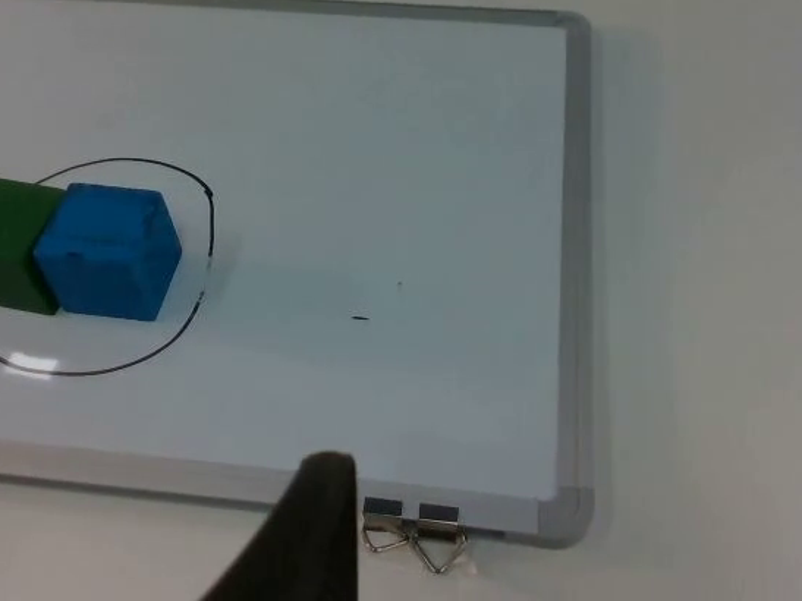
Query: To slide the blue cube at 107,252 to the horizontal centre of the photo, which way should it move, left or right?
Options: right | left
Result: right
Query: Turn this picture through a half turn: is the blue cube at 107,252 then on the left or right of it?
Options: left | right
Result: right
